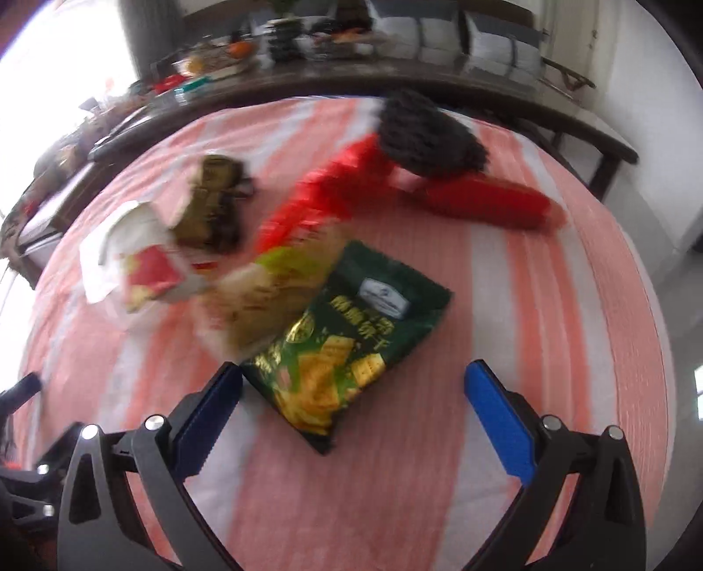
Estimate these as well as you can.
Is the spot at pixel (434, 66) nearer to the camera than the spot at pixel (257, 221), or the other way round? The spot at pixel (257, 221)
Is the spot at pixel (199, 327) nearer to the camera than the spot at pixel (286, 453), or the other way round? The spot at pixel (286, 453)
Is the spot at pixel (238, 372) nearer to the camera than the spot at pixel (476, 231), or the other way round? The spot at pixel (238, 372)
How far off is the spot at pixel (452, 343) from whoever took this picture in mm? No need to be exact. 121 millimetres
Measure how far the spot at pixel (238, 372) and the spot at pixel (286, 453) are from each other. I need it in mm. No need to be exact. 40 millimetres
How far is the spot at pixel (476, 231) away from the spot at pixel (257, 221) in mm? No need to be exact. 145 millimetres
